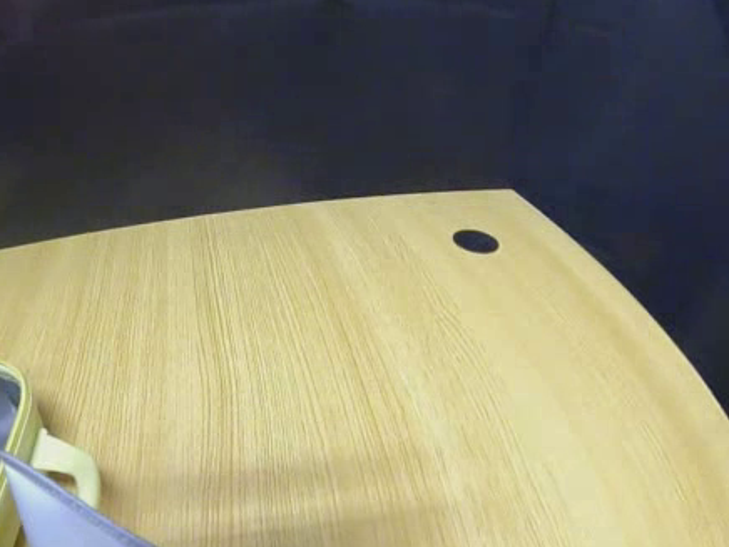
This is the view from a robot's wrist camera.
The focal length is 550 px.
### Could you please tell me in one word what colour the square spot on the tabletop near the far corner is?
Black (round)

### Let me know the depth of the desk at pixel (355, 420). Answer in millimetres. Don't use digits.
Four hundred thirteen millimetres.

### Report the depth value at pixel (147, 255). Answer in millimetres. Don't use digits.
Six hundred seventeen millimetres.

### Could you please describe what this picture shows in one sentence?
A light wood-grain tabletop with a round dark hole near its far corner stands against a dark background, with a pale yellow-green item with a handle and a greyish flap partly visible at the lower left.

